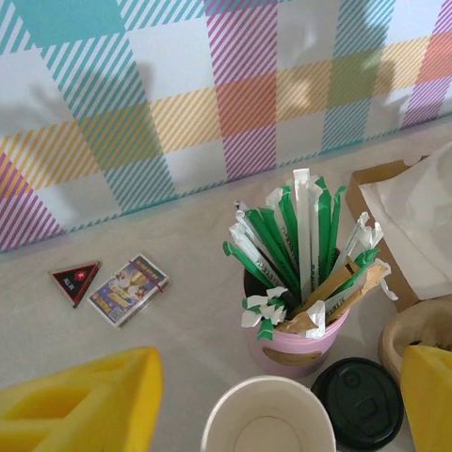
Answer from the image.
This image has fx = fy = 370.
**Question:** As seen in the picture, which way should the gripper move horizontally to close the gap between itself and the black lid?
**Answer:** right

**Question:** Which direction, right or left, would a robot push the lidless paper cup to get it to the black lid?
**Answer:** right

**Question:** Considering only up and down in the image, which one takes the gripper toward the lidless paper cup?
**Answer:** down

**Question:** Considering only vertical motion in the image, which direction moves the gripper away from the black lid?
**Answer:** up

